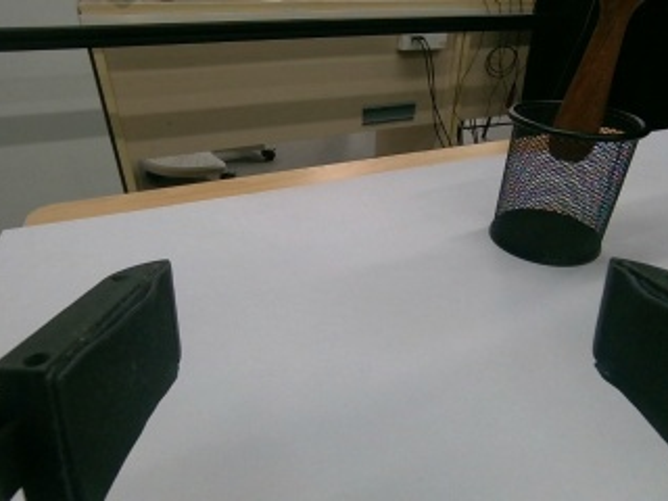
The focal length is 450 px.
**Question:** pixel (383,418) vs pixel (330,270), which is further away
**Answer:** Pixel (330,270) sits farther back.

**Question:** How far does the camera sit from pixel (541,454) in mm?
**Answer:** 197mm, roughly.

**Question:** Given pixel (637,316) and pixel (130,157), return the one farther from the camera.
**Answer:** I'd go with pixel (130,157).

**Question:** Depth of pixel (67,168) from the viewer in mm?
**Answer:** Roughly 1277mm from the viewpoint.

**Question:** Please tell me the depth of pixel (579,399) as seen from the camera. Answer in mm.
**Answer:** About 222mm from the camera.

